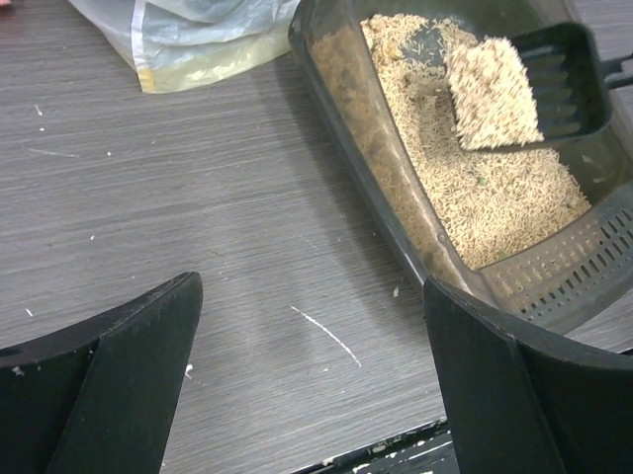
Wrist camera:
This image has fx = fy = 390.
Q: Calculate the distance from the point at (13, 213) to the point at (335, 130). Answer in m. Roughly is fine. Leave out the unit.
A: 0.26
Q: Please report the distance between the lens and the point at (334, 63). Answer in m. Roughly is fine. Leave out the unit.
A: 0.28
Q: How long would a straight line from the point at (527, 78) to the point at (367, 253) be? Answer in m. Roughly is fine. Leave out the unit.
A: 0.19
